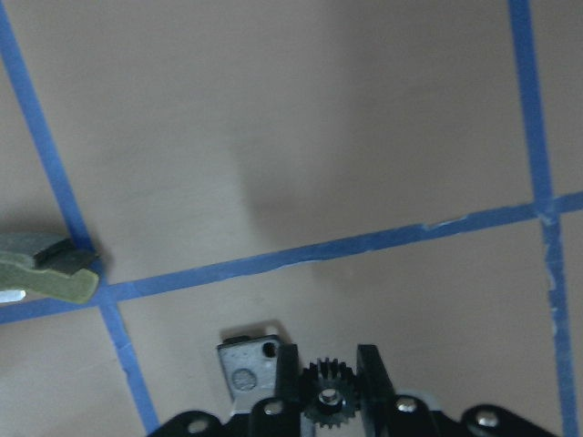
Compare the depth of pixel <176, 418> and the olive-green curved brake shoe located at <46, 268>; which is closer to the camera?

pixel <176, 418>

Compute the norm of the vector from pixel <7, 316> to the olive-green curved brake shoe located at <46, 268>. Give it in m. Roughly is fine.

0.07 m

For this image, determine the depth of pixel <138, 84>. Give it in m. Roughly is fine.

0.20 m

Please tell me the depth of pixel <7, 316> as seen from the camera. Give it in m. Roughly is fine.

0.23 m

Estimate the distance that separates pixel <372, 238> and pixel <176, 418>. Give it in m. Roughly is fine.

0.14 m

Tell me if pixel <484, 341> is beyond 0.6 m from the camera.

nope

How far away does pixel <46, 326> sit from the point where this was shot? Give it in m. Roughly is fine.

0.23 m

